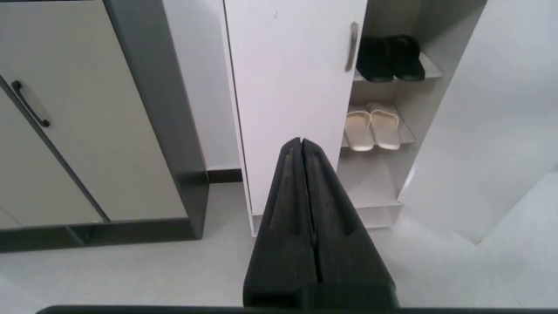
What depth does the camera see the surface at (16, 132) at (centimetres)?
71.4

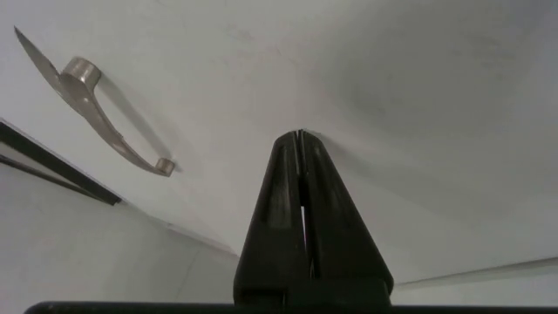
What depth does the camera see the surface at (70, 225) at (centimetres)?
103.7

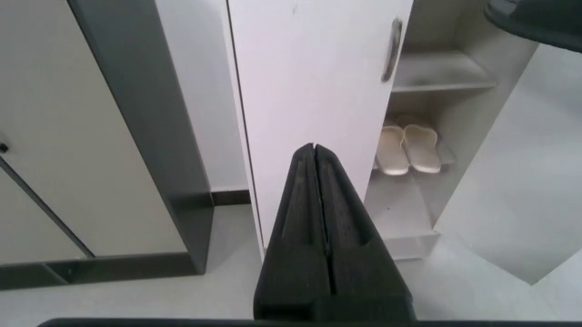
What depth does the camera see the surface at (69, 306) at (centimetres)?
96.0

